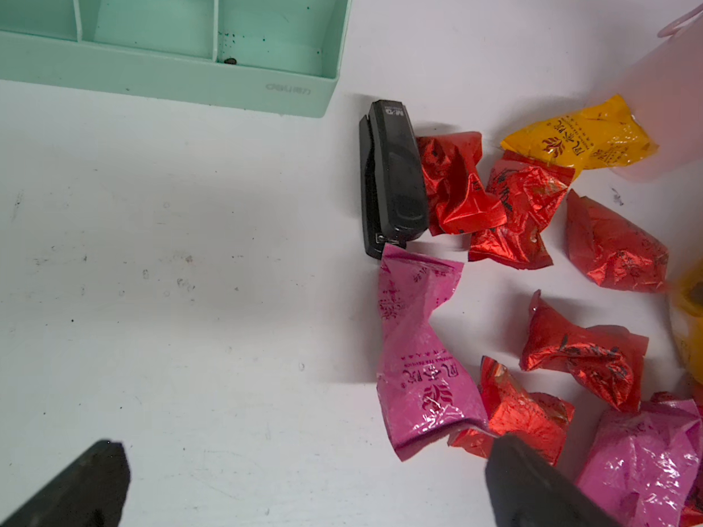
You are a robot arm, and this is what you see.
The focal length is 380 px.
Work out how long the black stapler at (394, 192) is. A rough figure will do. Say it as you would aloud.
Answer: Four inches.
Please tell me the depth of the pink tea bag at (637, 477) as seen from the camera. A rough figure will do. Say it as you would aloud.
Answer: Eight inches.
How far from the black stapler at (394, 192) is the pink tea bag at (637, 477)? A rough figure will do. Say it as you would aloud.
Answer: Eight inches.
Compute the depth of the black stapler at (394, 192) in camera coordinates. A rough figure will do. Say it as you would aloud.
Answer: Ten inches.
